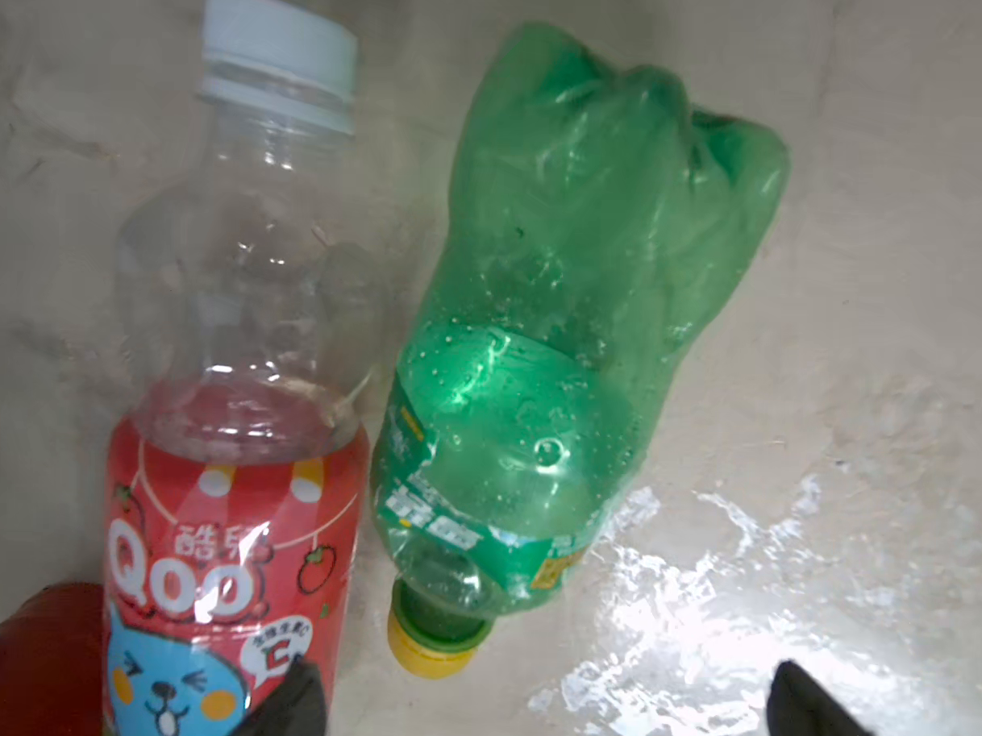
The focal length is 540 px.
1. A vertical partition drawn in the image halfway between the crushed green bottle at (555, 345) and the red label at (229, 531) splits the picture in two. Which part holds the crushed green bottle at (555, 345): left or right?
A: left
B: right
B: right
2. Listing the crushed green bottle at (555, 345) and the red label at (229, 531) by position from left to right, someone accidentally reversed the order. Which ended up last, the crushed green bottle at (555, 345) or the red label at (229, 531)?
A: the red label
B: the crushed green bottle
A: the red label
